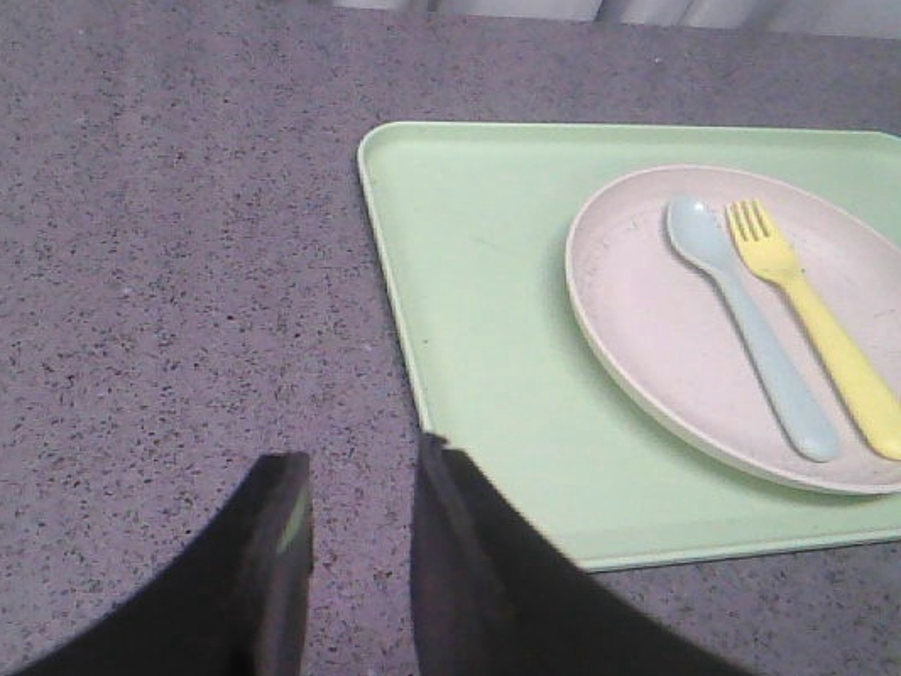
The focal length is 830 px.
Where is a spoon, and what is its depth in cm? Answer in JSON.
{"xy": [695, 235], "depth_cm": 43.8}
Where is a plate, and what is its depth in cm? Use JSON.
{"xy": [655, 320], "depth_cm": 40.8}
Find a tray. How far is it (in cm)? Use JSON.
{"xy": [474, 205], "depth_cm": 44.8}
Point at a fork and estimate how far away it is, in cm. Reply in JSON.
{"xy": [771, 257], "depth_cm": 44.2}
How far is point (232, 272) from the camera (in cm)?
39.4
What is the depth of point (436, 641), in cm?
10.1
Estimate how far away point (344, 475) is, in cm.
33.2
